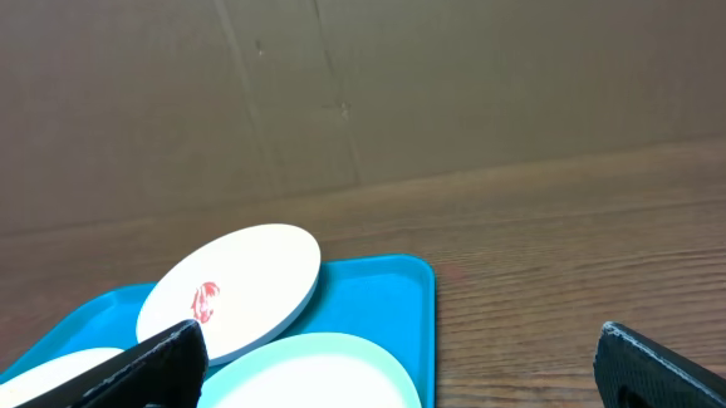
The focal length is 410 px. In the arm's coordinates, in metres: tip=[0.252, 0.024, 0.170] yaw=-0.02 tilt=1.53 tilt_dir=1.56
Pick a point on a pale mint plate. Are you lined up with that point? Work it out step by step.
Pale mint plate: at (322, 370)
Spot straight below the gripper: below the picture
Gap right in the picture: about -0.099 m
Gap up in the picture: about 0.152 m
Picture right, in the arm's axes = (cos(yaw), sin(yaw)) = (cos(-0.02), sin(-0.02)) = (1.000, -0.020)
Picture up, in the arm's axes = (-sin(yaw), cos(yaw)) = (0.020, 1.000)
Move = gap right * picture right + gap up * picture up = -0.099 * (1.000, -0.020) + 0.152 * (0.020, 1.000) = (-0.096, 0.154) m
Target = tip + move = (0.252, 0.024) + (-0.096, 0.154) = (0.156, 0.178) m
Length of the move = sqrt((-0.096)^2 + 0.154^2) = 0.181 m
Lined up (within 0.02 m)? 0.181 >= 0.02, so no
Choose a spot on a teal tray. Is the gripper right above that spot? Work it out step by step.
Teal tray: at (407, 285)
Spot straight below the gripper: below the picture
Gap right in the picture: about -0.031 m
Gap up in the picture: about 0.247 m
Picture right, in the arm's axes = (cos(yaw), sin(yaw)) = (cos(-0.02), sin(-0.02)) = (1.000, -0.020)
Picture up, in the arm's axes = (-sin(yaw), cos(yaw)) = (0.020, 1.000)
Move = gap right * picture right + gap up * picture up = -0.031 * (1.000, -0.020) + 0.247 * (0.020, 1.000) = (-0.026, 0.248) m
Target = tip + move = (0.252, 0.024) + (-0.026, 0.248) = (0.226, 0.272) m
Length of the move = sqrt((-0.026)^2 + 0.248^2) = 0.249 m
Lined up (within 0.02 m)? 0.249 >= 0.02, so no
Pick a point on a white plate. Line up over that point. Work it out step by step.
White plate: at (245, 278)
Spot straight below the gripper: below the picture
Gap right in the picture: about -0.211 m
Gap up in the picture: about 0.289 m
Picture right, in the arm's axes = (cos(yaw), sin(yaw)) = (cos(-0.02), sin(-0.02)) = (1.000, -0.020)
Picture up, in the arm's axes = (-sin(yaw), cos(yaw)) = (0.020, 1.000)
Move = gap right * picture right + gap up * picture up = -0.211 * (1.000, -0.020) + 0.289 * (0.020, 1.000) = (-0.205, 0.293) m
Target = tip + move = (0.252, 0.024) + (-0.205, 0.293) = (0.047, 0.317) m
Length of the move = sqrt((-0.205)^2 + 0.293^2) = 0.358 m
Lined up before moving (within 0.02 m)? 0.358 >= 0.02, so no
